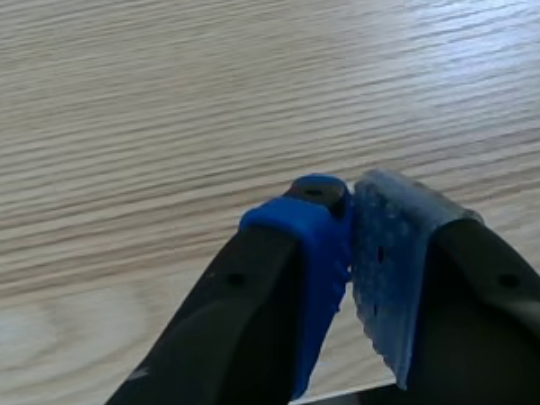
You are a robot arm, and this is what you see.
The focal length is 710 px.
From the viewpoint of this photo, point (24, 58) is 0.18 meters away.
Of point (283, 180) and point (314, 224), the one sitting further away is point (283, 180).
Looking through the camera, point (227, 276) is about 0.09 meters away.
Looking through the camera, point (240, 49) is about 0.18 meters away.
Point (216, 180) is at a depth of 0.17 meters.
